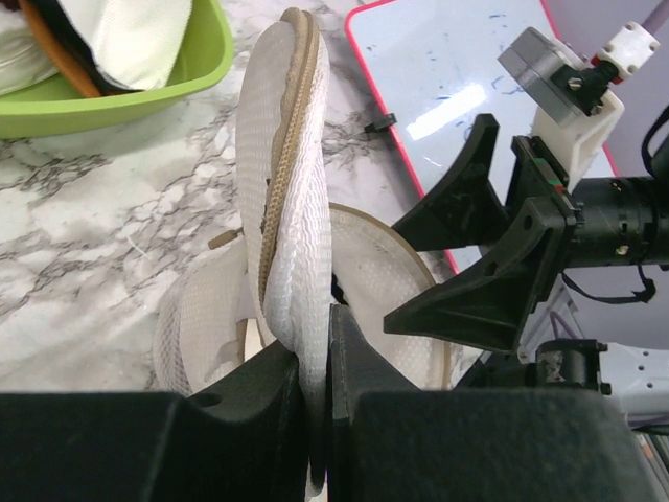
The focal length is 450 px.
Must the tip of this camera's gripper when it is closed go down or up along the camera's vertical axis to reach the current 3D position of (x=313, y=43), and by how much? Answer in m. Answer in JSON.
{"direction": "up", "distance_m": 0.065}

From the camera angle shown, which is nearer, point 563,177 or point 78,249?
point 563,177

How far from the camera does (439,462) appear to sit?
3.0 cm

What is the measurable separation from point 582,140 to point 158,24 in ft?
1.12

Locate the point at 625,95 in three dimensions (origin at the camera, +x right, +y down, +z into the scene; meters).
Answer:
(0.414, -0.220, 0.630)

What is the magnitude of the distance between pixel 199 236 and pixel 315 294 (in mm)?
330

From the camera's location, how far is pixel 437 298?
25.6 centimetres

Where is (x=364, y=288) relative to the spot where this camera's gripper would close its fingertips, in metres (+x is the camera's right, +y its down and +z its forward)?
(0.023, 0.003, 0.139)

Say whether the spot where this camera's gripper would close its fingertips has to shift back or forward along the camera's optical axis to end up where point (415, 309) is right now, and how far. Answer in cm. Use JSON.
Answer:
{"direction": "forward", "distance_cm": 11.5}

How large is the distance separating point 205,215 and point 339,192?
0.17 metres

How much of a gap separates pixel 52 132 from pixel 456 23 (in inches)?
19.88

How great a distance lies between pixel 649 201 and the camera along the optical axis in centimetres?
23.9

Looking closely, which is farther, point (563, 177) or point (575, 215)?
point (563, 177)

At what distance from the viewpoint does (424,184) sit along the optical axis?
57.8 centimetres

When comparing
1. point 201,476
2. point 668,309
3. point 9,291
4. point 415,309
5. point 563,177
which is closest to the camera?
point 201,476

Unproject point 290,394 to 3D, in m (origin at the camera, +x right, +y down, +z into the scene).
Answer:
(-0.007, 0.024, 0.076)

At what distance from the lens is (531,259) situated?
22.4 cm

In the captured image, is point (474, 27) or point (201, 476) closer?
point (201, 476)

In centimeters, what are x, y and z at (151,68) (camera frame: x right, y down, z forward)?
(-15.4, -15.4, 38.5)

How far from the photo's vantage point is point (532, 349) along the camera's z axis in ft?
2.20

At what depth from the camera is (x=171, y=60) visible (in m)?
0.40

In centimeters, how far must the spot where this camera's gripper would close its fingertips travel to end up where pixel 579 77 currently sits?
16.5

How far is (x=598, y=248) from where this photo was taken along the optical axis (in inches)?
9.65

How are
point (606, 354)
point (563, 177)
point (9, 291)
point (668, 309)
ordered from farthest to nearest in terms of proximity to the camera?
point (668, 309) > point (606, 354) > point (9, 291) > point (563, 177)

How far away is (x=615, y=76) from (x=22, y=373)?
38.1 centimetres

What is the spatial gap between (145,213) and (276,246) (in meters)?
0.33

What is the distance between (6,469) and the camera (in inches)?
1.20
